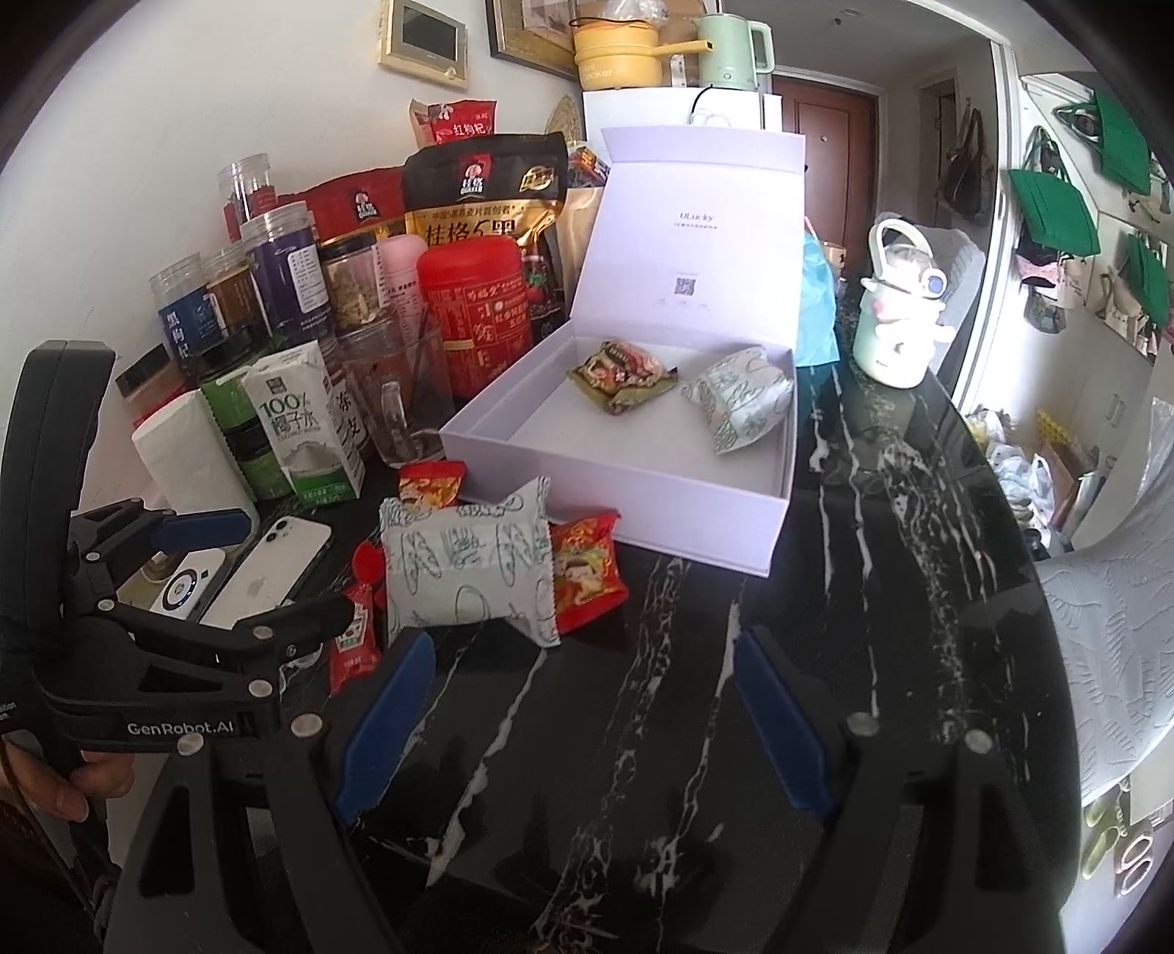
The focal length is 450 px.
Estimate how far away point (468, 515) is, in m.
0.221
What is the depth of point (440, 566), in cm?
21.3
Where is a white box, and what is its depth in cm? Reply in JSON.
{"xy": [695, 253], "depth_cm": 38.6}
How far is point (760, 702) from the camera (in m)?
0.092
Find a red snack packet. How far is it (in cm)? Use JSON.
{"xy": [588, 588], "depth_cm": 23.0}
